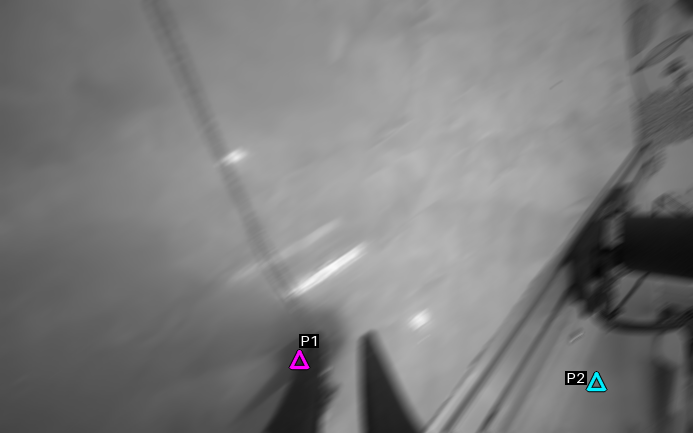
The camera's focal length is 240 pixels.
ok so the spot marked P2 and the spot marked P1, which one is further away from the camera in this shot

The spot marked P2

